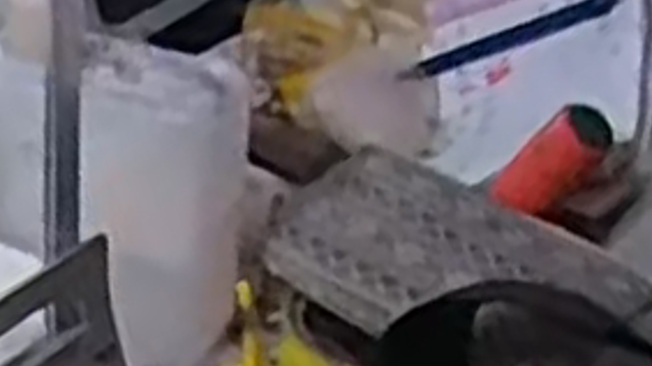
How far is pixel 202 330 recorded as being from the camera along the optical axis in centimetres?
65.9

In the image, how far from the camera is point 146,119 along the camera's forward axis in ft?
2.043

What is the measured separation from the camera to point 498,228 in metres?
0.665

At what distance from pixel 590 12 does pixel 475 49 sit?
7.0 cm

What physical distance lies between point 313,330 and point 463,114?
0.647ft

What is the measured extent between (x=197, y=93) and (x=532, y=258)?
0.511 ft

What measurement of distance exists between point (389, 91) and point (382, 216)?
16.8 centimetres

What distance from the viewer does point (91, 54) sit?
2.110 feet

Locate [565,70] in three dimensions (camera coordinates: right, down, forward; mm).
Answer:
(120, -56, 778)

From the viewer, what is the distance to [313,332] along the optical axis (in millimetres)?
660

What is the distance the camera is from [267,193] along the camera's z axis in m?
0.755

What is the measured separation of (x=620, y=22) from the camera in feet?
2.492

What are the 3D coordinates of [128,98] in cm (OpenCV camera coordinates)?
(-7.8, -3.3, 62.2)

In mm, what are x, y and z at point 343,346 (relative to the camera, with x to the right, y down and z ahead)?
(7, 69, 653)

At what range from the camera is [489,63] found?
2.657 feet

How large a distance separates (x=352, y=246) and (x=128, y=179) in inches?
3.87

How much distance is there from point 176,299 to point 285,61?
21.6 centimetres

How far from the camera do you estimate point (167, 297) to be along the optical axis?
2.147 feet
